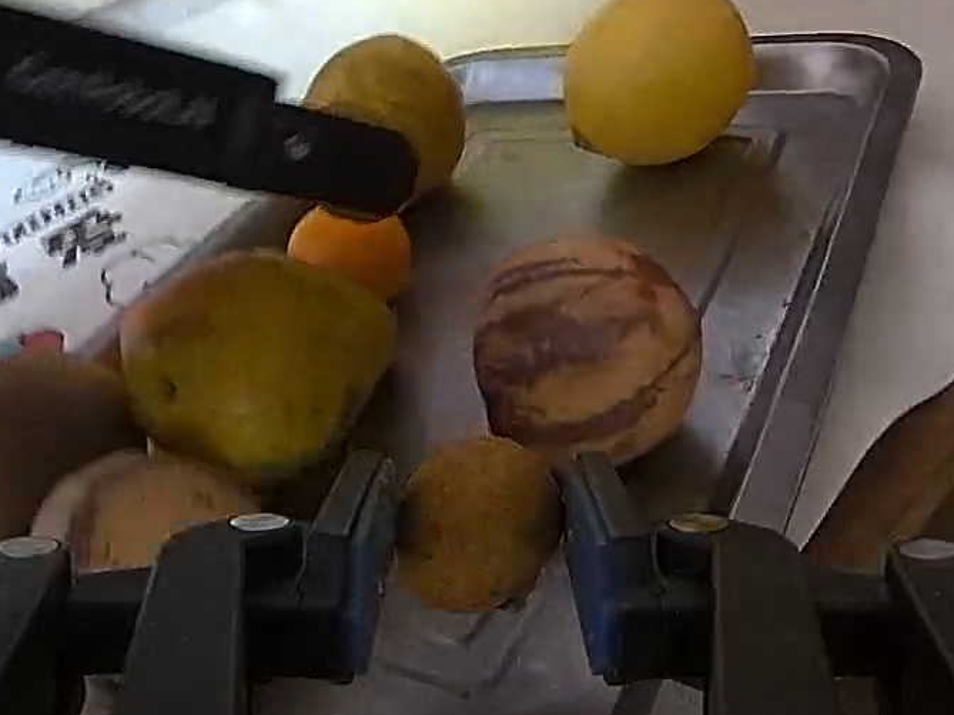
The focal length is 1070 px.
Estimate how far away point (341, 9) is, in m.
0.55
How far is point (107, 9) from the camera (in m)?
0.56
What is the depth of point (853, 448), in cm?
21.1
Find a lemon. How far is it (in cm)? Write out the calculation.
Location: (655, 89)
Edges: (565, 116), (747, 32)
Size in pixels = √((747 - 565)² + (116 - 32)²) = 200 px
Physical size ≈ 6.0 cm
Distance from the camera = focal length · physical size / size in pixels = 1070 · 6.0 / 200 = 32.1 cm
